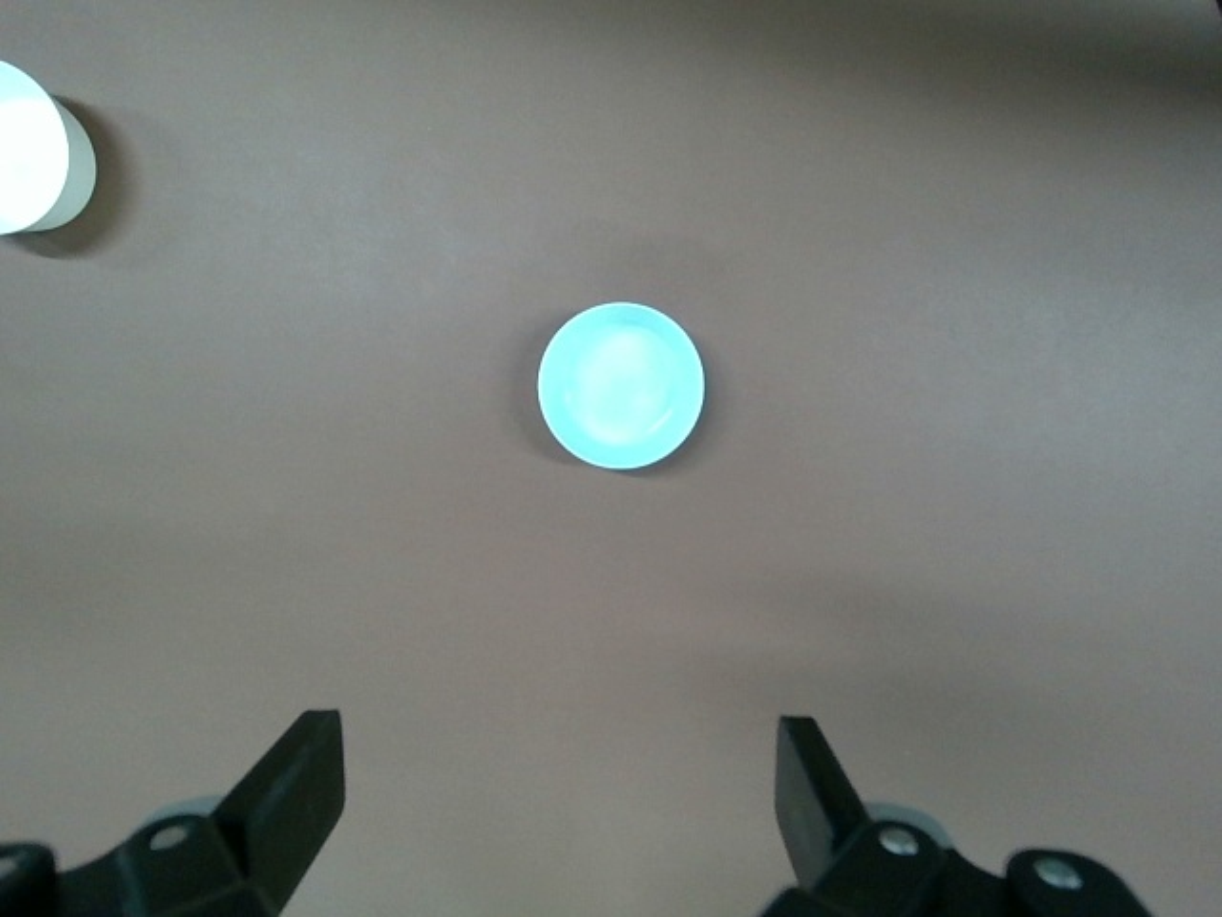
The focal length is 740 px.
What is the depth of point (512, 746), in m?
0.609
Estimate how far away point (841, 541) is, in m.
0.587
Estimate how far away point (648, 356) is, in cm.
57.0
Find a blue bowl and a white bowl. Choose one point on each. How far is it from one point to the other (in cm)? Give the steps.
Blue bowl: at (623, 383), depth ≈ 57.3 cm
White bowl: at (29, 148), depth ≈ 53.0 cm
Offset in the image plane ≈ 46.0 cm
Depth offset = 57.3 - 53.0 = 4.3 cm
Straight-line distance = √(offset in the image plane² + depth offset²) = √(46.0² + 4.3²) = 46.2 cm
